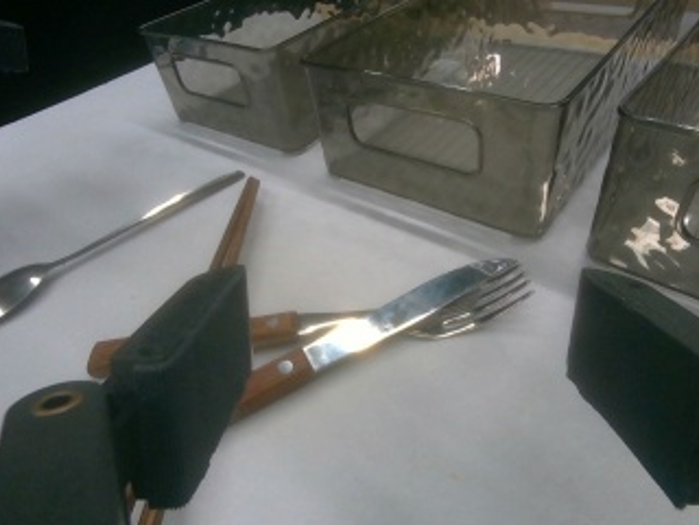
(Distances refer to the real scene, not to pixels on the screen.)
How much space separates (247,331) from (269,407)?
113mm

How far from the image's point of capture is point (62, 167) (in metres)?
0.387

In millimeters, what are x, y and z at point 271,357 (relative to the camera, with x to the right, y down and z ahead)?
(-35, 43, 217)

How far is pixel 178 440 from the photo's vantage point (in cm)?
6.7

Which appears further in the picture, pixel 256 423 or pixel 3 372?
pixel 3 372

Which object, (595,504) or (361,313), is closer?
(595,504)

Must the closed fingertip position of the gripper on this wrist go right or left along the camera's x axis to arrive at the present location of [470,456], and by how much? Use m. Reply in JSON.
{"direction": "right", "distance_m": 0.032}

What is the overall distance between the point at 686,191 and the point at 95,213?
0.340 meters

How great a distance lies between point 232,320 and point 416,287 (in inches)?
5.62

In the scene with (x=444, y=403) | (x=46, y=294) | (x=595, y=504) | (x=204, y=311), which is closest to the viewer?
(x=204, y=311)

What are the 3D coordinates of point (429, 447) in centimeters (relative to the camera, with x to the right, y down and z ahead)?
(3.0, 6.9, 17.7)

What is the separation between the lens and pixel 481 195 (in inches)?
9.66

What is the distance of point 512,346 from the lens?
203mm

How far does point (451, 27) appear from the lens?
384mm

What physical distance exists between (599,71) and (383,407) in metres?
0.182

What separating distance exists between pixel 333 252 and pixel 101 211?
176mm

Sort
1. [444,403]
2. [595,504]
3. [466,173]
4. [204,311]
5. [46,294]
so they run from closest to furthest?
1. [204,311]
2. [595,504]
3. [444,403]
4. [466,173]
5. [46,294]

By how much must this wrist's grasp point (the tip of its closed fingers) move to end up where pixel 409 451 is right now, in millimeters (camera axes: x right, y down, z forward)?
(10, 64, 64)

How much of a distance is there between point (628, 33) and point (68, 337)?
12.82 inches

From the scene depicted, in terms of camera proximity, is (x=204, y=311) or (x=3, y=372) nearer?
(x=204, y=311)

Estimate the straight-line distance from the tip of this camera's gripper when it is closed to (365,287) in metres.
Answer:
0.129

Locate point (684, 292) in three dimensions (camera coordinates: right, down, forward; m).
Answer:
(0.148, 0.013, 0.203)

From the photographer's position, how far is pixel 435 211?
0.277 metres

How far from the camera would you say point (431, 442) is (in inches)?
7.00

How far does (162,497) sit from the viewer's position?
6.9 cm

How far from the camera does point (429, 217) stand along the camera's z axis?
0.274 m

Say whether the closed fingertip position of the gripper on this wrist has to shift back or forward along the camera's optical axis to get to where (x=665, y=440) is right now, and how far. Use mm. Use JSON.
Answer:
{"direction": "back", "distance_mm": 43}
